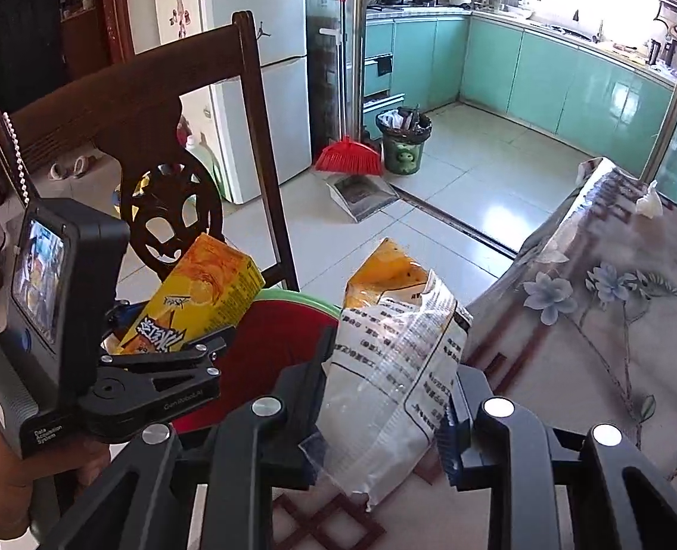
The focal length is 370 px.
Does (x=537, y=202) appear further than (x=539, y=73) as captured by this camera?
No

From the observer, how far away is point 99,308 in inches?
5.16

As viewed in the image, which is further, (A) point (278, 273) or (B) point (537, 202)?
(B) point (537, 202)

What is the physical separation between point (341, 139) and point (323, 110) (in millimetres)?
212

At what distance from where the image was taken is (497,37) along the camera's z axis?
1987mm

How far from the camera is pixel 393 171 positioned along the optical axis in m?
1.801

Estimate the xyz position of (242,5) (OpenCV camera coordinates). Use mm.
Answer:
(-394, -989, 1063)

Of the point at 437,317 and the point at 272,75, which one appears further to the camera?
the point at 272,75

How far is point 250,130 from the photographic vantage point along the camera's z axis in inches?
21.94

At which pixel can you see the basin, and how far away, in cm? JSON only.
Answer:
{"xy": [283, 325], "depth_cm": 45.1}

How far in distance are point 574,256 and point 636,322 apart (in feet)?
0.348

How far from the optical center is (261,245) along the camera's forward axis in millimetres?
1502

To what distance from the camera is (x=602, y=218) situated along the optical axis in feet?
1.281

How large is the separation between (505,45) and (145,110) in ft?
8.255

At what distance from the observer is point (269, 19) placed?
1.184m

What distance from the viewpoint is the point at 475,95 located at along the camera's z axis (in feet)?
7.919

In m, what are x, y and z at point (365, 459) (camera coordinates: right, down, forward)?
(0.005, 0.041, 0.074)

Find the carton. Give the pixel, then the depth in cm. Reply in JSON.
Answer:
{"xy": [199, 301], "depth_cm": 24.5}

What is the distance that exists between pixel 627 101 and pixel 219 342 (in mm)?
2567
